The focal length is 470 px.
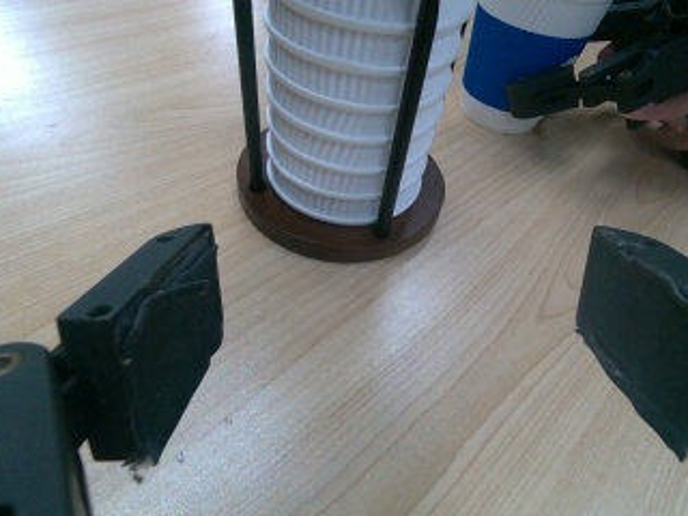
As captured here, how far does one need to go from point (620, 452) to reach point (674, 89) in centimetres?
18.8

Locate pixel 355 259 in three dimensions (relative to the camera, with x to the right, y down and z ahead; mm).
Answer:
(6, 1, 215)

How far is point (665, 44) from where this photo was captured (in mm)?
227

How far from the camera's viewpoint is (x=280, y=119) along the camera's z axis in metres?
0.20

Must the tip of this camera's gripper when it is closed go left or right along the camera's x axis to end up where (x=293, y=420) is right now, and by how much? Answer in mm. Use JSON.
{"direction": "left", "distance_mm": 34}

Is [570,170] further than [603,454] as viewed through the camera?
Yes

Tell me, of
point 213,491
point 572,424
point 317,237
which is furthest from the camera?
point 317,237

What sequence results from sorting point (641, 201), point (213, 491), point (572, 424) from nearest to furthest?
point (213, 491) < point (572, 424) < point (641, 201)

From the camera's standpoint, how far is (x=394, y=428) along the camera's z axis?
0.17 m

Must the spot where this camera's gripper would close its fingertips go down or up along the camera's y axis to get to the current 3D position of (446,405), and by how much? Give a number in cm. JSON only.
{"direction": "down", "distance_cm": 5.5}

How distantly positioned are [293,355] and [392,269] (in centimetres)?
6.4

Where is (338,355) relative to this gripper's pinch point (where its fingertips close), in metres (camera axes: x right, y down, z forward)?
(-0.019, 0.037, 0.076)

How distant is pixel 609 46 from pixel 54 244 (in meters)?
0.33

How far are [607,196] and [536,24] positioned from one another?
4.31 inches

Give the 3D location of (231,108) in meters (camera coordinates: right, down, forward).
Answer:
(-0.069, -0.092, 0.291)

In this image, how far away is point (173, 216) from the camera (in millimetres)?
227

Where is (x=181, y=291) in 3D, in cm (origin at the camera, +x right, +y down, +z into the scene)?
(-2.9, 0.6, 8.7)

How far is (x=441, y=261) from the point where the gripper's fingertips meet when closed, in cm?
11.9

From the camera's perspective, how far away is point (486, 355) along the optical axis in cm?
19.3

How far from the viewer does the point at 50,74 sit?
0.966 ft

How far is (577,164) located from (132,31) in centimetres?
32.4

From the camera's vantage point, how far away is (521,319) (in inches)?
8.15

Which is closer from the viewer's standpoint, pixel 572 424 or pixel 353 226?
pixel 572 424

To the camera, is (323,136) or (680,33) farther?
(680,33)

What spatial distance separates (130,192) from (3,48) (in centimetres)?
16.7

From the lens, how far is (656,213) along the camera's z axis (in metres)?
0.27

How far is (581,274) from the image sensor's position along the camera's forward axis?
0.23 metres
